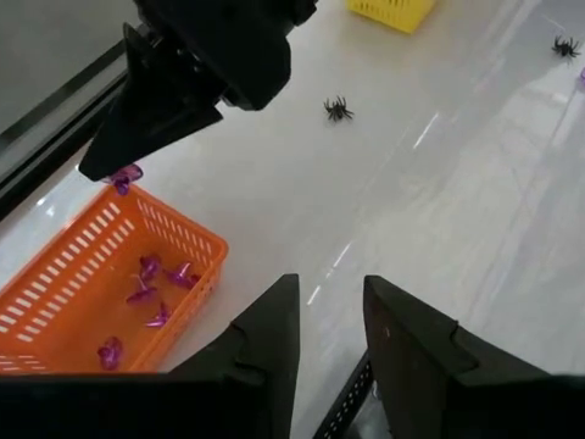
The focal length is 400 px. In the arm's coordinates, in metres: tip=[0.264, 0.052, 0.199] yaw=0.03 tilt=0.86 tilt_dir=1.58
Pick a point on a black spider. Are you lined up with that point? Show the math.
Black spider: at (338, 111)
Spot straight below the gripper: (308, 387)
Gap right in the picture ≈ 0.035 m
Gap up in the picture ≈ 0.263 m
Picture right, in the arm's axes = (cos(yaw), sin(yaw)) = (cos(0.03), sin(0.03)) = (1.000, 0.030)
Picture up, in the arm's axes = (-sin(yaw), cos(yaw)) = (-0.030, 1.000)
Move = gap right * picture right + gap up * picture up = 0.035 * (1.000, 0.030) + 0.263 * (-0.030, 1.000) = (0.027, 0.264) m
Target = tip + move = (0.264, 0.052) + (0.027, 0.264) = (0.291, 0.316) m
Length of the move = sqrt(0.027^2 + 0.264^2) = 0.265 m
Lined up (within 0.02 m)? 0.265 >= 0.02, so no
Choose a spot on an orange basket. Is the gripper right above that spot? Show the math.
Orange basket: at (38, 333)
Spot straight below the gripper: (308, 387)
Gap right in the picture ≈ -0.205 m
Gap up in the picture ≈ 0.037 m
Picture right, in the arm's axes = (cos(yaw), sin(yaw)) = (cos(0.03), sin(0.03)) = (1.000, 0.030)
Picture up, in the arm's axes = (-sin(yaw), cos(yaw)) = (-0.030, 1.000)
Move = gap right * picture right + gap up * picture up = -0.205 * (1.000, 0.030) + 0.037 * (-0.030, 1.000) = (-0.206, 0.031) m
Target = tip + move = (0.264, 0.052) + (-0.206, 0.031) = (0.058, 0.083) m
Length of the move = sqrt((-0.206)^2 + 0.031^2) = 0.208 m
Lined up (within 0.02 m)? 0.208 >= 0.02, so no
